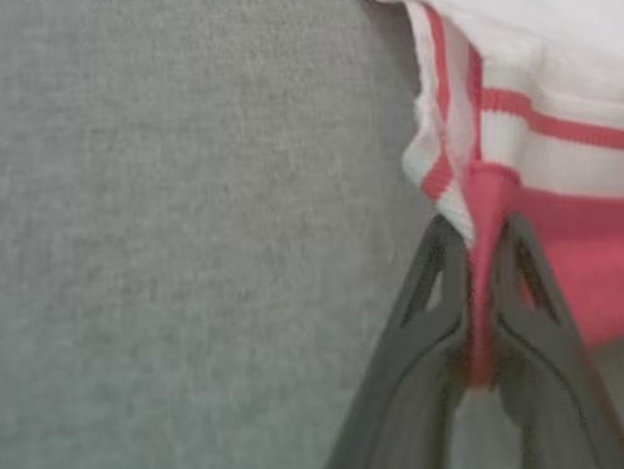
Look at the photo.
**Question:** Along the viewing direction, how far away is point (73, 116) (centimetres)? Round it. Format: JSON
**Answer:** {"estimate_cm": 16}

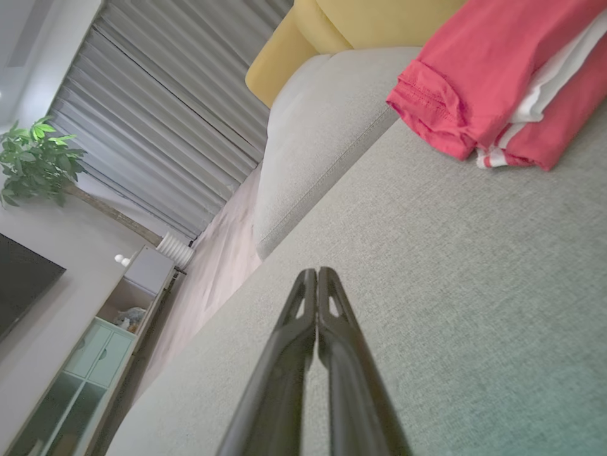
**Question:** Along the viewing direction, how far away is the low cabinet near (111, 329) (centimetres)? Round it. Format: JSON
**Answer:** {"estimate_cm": 220}

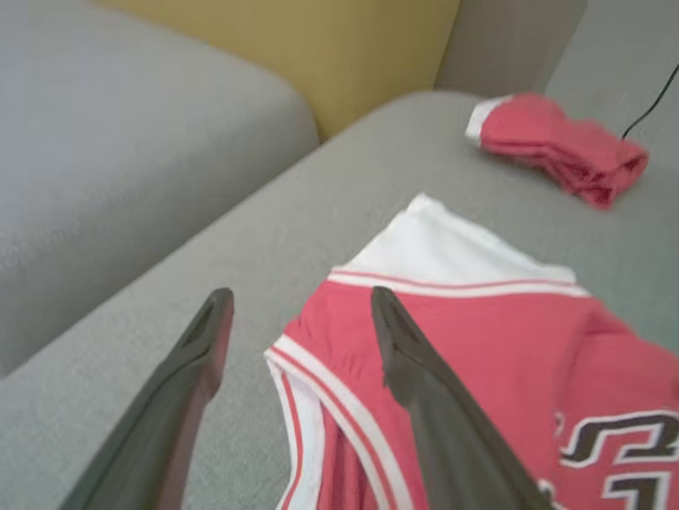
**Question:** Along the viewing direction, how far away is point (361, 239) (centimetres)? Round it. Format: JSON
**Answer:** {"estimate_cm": 29}

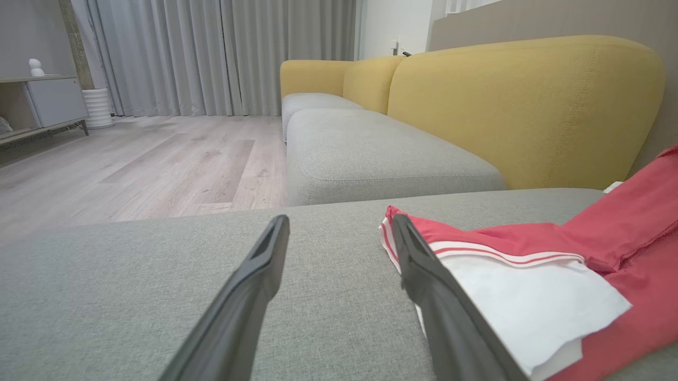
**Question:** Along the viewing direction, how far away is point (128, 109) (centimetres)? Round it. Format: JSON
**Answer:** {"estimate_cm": 308}

